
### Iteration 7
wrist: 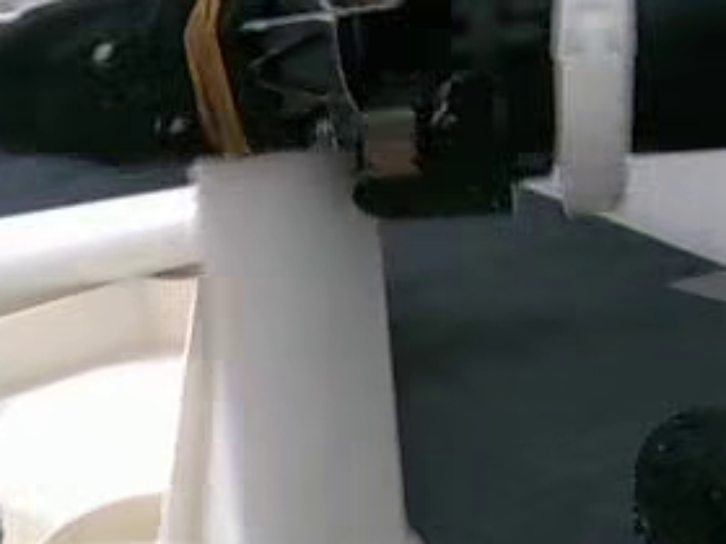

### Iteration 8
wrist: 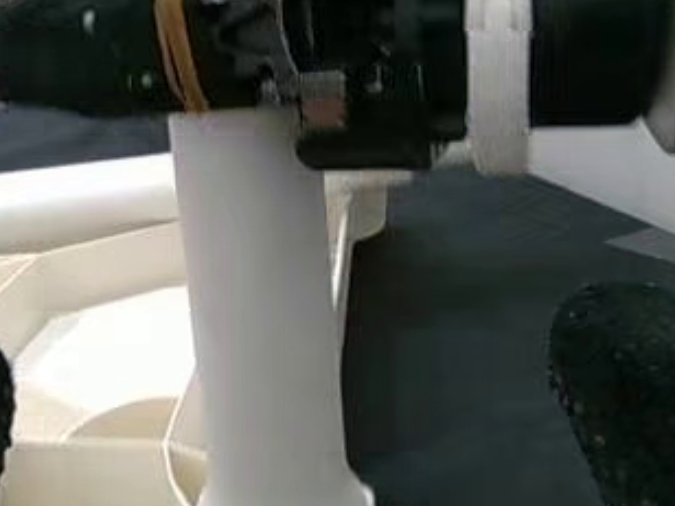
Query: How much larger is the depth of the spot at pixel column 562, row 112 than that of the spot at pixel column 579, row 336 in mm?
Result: I'd say 76 millimetres.
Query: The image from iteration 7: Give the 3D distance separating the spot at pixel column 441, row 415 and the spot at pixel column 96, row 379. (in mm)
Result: About 141 millimetres, straight-line.
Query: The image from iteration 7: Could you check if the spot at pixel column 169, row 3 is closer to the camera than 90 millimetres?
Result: no
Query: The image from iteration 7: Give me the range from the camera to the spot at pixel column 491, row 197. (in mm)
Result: That's 173 millimetres.
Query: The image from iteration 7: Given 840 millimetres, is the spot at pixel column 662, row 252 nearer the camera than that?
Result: yes
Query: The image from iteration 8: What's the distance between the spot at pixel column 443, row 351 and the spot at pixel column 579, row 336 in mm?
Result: It's about 290 millimetres.
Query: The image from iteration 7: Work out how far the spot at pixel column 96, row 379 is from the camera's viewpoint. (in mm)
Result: It's 417 millimetres away.
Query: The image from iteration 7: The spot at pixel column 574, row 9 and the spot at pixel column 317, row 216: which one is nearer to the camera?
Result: Pretty sure it's the spot at pixel column 574, row 9.
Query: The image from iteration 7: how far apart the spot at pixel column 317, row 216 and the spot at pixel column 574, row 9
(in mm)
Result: 56 millimetres
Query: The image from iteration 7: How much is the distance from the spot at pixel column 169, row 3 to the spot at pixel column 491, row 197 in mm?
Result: About 61 millimetres.
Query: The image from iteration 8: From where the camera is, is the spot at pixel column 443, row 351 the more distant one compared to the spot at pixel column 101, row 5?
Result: yes
